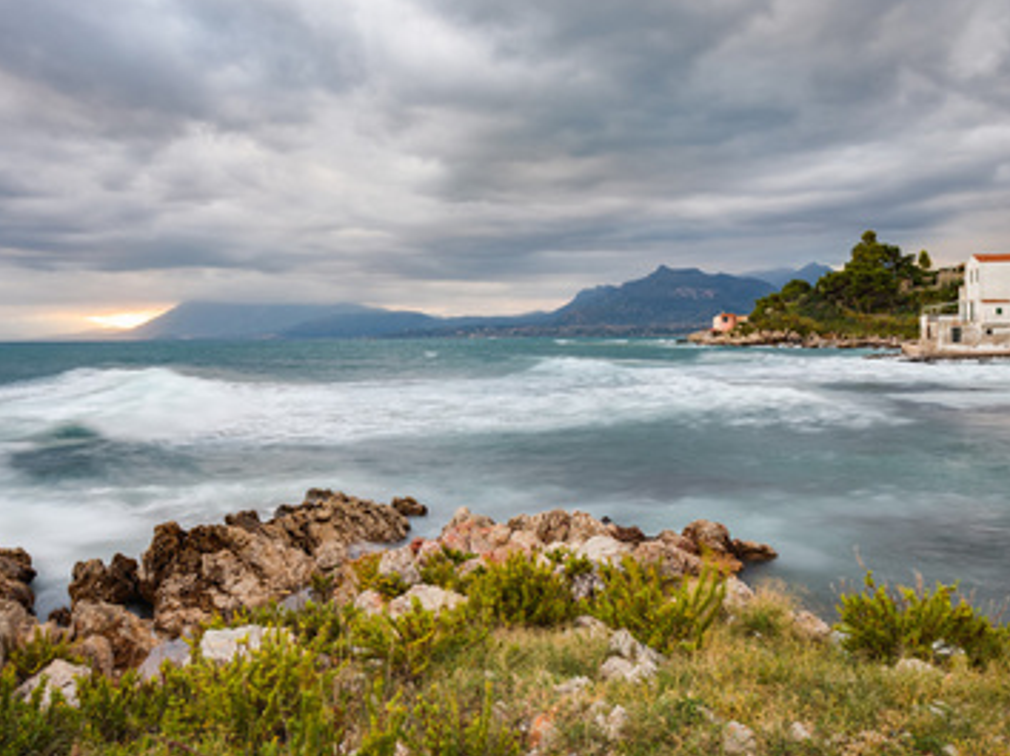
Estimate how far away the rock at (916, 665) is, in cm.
501.2
